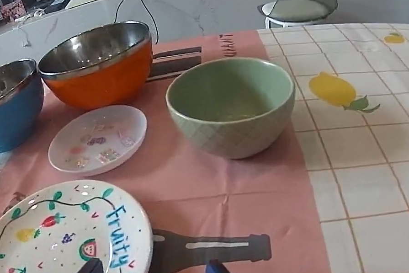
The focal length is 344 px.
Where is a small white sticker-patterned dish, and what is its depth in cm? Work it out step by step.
Position in the image: (98, 145)
Edge pixels: (48, 160), (147, 124)
Apparent size = sqrt((147 - 48)**2 + (160 - 124)**2) = 105 px
Actual size ~ 9.6 cm
Depth = focal length * actual size / apparent size = 344 * 9.6 / 105 = 31.5 cm
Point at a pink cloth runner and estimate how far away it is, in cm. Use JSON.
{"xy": [229, 188], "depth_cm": 24.2}
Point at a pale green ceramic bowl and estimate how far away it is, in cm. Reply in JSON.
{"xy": [231, 106], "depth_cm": 28.5}
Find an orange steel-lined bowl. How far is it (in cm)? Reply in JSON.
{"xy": [98, 69], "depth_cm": 29.9}
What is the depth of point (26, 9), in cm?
157.1
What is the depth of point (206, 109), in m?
0.282
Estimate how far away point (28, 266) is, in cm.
23.0
